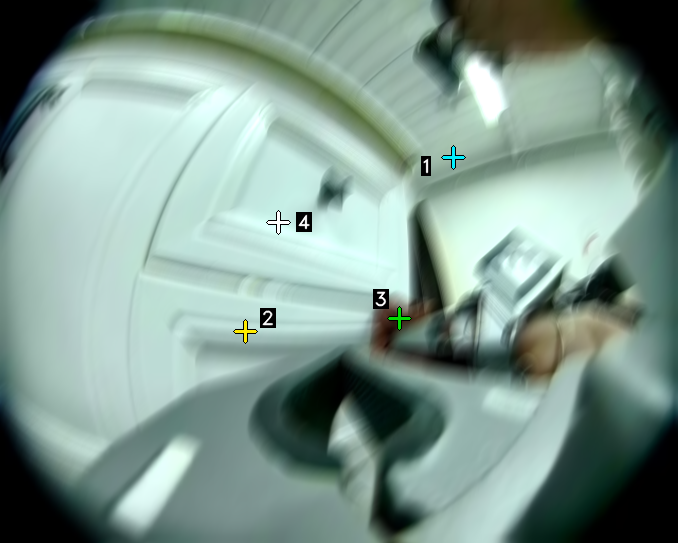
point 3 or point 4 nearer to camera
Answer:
point 4
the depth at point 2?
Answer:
around 10.7cm
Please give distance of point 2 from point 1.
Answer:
around 323.0cm
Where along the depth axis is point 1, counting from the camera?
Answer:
around 192.4cm
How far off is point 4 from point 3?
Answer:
around 16.3cm
